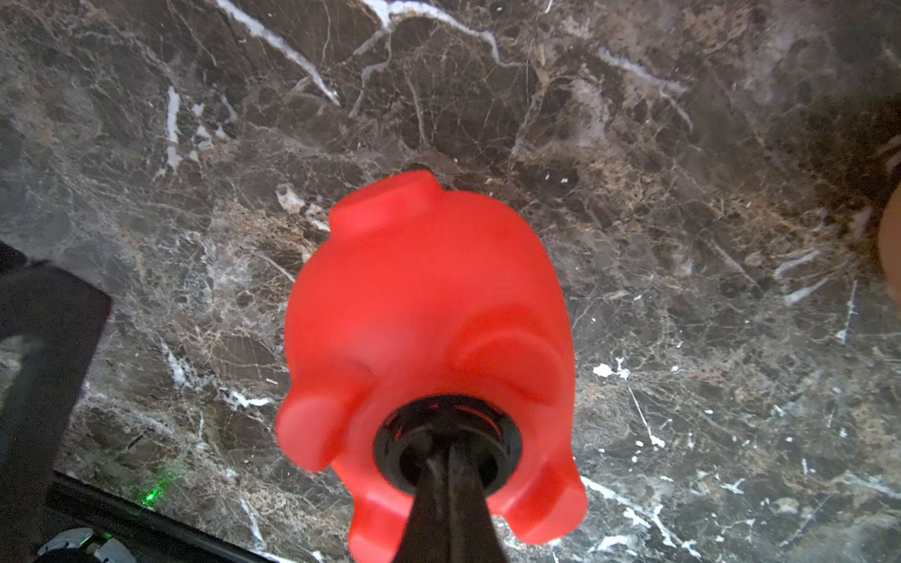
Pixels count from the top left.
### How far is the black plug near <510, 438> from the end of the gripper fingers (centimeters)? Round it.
2 cm

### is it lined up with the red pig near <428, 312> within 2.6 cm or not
No

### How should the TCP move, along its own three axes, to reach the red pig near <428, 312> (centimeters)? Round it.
Left 1 cm, up 4 cm, forward 1 cm

